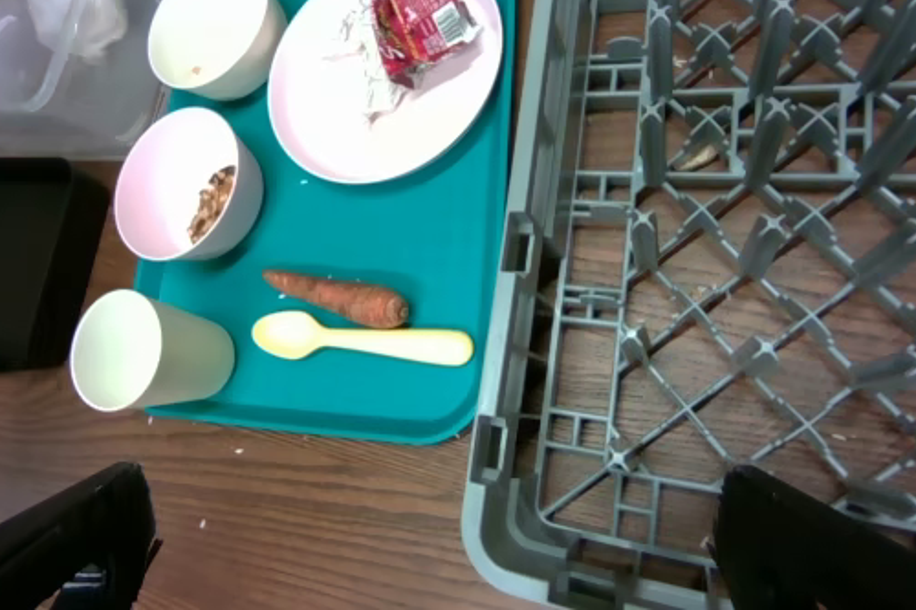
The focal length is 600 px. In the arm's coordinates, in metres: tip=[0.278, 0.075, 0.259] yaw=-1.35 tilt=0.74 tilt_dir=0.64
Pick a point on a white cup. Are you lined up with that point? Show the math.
White cup: at (151, 352)
Going straight down, the gripper lands at: (592, 443)
Offset right in the image ≈ -0.257 m
Offset up in the image ≈ 0.050 m
Image right, in the arm's axes = (cos(yaw), sin(yaw)) = (cos(-1.35), sin(-1.35)) = (0.219, -0.976)
Image up, in the arm's axes = (-sin(yaw), cos(yaw)) = (0.976, 0.219)
Move = offset right × image right + offset up × image up = -0.257 × (0.219, -0.976) + 0.050 × (0.976, 0.219) = (-0.007, 0.262) m
Goal = tip + move = (0.278, 0.075) + (-0.007, 0.262) = (0.271, 0.337) m
Distance to move = √((-0.007)² + 0.262²) = 0.262 m
Lined up (within 0.02 m)? 0.262 ≥ 0.02, so no
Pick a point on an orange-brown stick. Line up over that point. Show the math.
Orange-brown stick: at (367, 305)
Going straight down, the gripper lands at: (592, 443)
Offset right in the image ≈ -0.135 m
Offset up in the image ≈ 0.083 m
Image right, in the arm's axes = (cos(yaw), sin(yaw)) = (cos(-1.35), sin(-1.35)) = (0.219, -0.976)
Image up, in the arm's axes = (-sin(yaw), cos(yaw)) = (0.976, 0.219)
Move = offset right × image right + offset up × image up = -0.135 × (0.219, -0.976) + 0.083 × (0.976, 0.219) = (0.051, 0.150) m
Goal = tip + move = (0.278, 0.075) + (0.051, 0.150) = (0.329, 0.225) m
Distance to move = √(0.051² + 0.150²) = 0.158 m
Lined up to begin with (within 0.02 m)? 0.158 ≥ 0.02, so no
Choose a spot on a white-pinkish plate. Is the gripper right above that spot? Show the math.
White-pinkish plate: at (350, 151)
Going straight down, the gripper lands at: (592, 443)
Offset right in the image ≈ -0.164 m
Offset up in the image ≈ 0.204 m
Image right, in the arm's axes = (cos(yaw), sin(yaw)) = (cos(-1.35), sin(-1.35)) = (0.219, -0.976)
Image up, in the arm's axes = (-sin(yaw), cos(yaw)) = (0.976, 0.219)
Move = offset right × image right + offset up × image up = -0.164 × (0.219, -0.976) + 0.204 × (0.976, 0.219) = (0.163, 0.205) m
Goal = tip + move = (0.278, 0.075) + (0.163, 0.205) = (0.441, 0.280) m
Distance to move = √(0.163² + 0.205²) = 0.262 m
Lined up (within 0.02 m)? 0.262 ≥ 0.02, so no
